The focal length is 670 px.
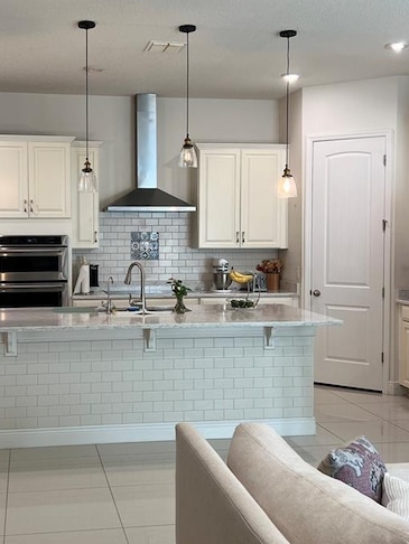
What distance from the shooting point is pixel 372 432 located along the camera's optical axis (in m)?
5.23

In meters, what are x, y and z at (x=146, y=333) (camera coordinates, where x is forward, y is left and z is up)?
(4.82, 0.42, -0.44)

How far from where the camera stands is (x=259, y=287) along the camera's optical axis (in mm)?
7184

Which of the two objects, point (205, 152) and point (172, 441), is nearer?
point (172, 441)

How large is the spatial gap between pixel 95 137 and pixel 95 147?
0.26 m

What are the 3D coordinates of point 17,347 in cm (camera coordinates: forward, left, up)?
(461, 130, -53)

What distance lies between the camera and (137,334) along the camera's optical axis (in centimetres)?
482

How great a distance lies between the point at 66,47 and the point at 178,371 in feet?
8.51

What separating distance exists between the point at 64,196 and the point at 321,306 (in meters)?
2.72

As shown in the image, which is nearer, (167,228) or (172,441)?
(172,441)

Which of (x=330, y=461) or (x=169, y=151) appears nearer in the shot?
(x=330, y=461)

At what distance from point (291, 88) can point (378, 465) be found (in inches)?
208

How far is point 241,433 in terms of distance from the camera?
2343mm

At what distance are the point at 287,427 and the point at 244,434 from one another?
2.96 m

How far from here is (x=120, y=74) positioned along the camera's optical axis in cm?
601

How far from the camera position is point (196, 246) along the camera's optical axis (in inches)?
282

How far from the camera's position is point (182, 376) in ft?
16.4

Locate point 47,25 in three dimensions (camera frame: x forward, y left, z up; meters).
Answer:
(4.47, 1.07, 1.68)

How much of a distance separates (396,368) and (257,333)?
1.97m

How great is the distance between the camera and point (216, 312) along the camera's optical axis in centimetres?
519

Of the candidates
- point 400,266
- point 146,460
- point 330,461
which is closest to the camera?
point 330,461

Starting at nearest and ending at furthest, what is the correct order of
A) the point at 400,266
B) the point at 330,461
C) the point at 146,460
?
the point at 330,461 → the point at 146,460 → the point at 400,266

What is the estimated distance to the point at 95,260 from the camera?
7.05 meters
